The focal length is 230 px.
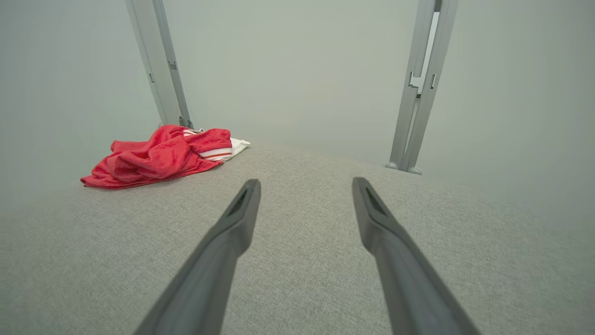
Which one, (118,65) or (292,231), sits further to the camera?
(118,65)

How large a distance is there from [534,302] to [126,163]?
522 millimetres

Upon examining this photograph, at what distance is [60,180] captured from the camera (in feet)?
2.602

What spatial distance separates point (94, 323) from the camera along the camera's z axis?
200 millimetres

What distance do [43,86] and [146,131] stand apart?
366 millimetres

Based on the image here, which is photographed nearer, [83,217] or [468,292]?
[468,292]

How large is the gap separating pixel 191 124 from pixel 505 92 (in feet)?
3.902

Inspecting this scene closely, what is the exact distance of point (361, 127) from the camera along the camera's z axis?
71.0cm

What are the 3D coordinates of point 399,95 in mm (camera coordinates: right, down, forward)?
(278, -192, 620)

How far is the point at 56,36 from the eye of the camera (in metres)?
0.700

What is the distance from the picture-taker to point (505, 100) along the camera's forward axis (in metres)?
0.510

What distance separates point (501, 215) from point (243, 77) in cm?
83.7

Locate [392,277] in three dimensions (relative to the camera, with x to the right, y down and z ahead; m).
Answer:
(0.027, 0.032, 0.065)

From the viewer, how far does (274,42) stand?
740mm

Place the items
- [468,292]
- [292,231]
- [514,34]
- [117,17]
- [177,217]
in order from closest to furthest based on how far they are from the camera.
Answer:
[468,292]
[292,231]
[177,217]
[514,34]
[117,17]

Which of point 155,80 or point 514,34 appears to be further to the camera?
point 155,80

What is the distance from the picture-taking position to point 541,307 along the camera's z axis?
189 mm

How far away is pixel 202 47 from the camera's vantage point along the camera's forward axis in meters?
0.904

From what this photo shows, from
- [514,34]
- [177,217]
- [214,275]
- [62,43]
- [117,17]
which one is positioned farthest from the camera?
[117,17]

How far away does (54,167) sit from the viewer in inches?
30.59

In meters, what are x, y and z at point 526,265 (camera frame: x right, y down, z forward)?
(0.238, 0.102, 0.226)

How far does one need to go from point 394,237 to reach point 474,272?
8.68 inches

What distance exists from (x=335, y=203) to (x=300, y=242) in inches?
3.33
